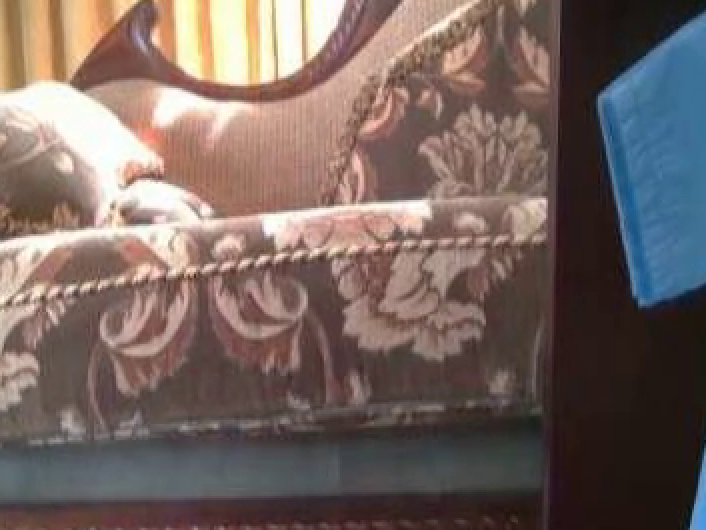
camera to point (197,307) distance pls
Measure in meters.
~0.856 m.

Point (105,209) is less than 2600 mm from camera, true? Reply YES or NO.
YES.

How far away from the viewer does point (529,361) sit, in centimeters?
~85.5 cm.

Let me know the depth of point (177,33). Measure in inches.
~97.1 in.

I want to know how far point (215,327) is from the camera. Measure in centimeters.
~85.4 cm.

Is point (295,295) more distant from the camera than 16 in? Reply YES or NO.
YES.

